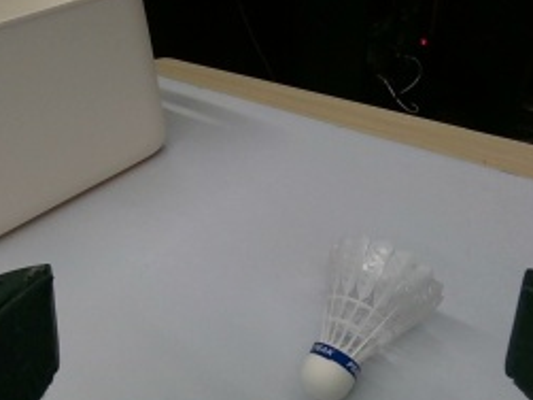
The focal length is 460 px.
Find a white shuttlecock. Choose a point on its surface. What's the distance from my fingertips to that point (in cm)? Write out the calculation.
Where the fingertips would meet: pixel (271, 271), depth ~ 11.2 cm
White shuttlecock: pixel (383, 286), depth ~ 22.2 cm
Forward = object depth - fingertip depth = 22.2 - 11.2 = 11.0 cm
Right of the fingertips ~ 6.2 cm
Down from the fingertips ~ 1.4 cm
Distance = sqrt(forward**2 + right**2 + down**2) = sqrt(11.0**2 + 6.2**2 + 1.4**2) = 12.7 cm
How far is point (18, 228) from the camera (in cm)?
37.1
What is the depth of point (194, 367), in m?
0.252
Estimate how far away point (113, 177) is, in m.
0.416
